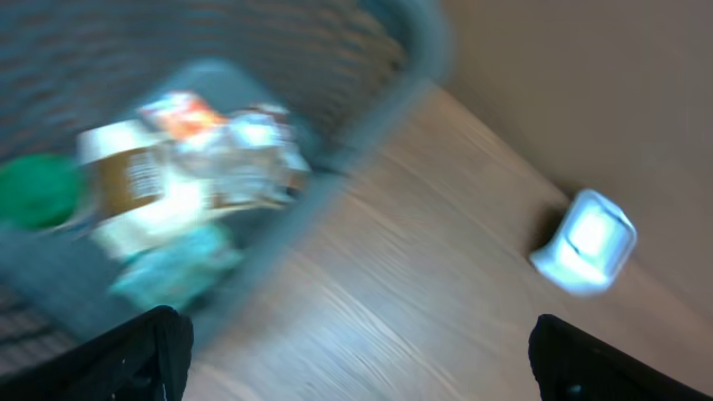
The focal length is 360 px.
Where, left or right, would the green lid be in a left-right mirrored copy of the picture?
right

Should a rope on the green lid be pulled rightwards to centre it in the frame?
yes

